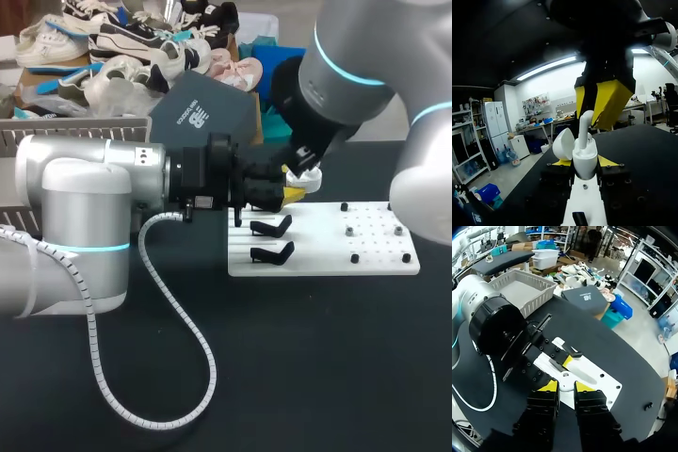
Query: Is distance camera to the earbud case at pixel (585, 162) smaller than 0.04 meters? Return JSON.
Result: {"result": false}
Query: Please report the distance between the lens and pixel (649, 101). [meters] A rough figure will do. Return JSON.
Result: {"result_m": 2.1}
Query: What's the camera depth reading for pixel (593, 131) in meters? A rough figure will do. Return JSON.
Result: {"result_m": 3.0}
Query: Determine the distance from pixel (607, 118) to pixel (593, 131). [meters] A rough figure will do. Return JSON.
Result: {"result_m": 3.1}
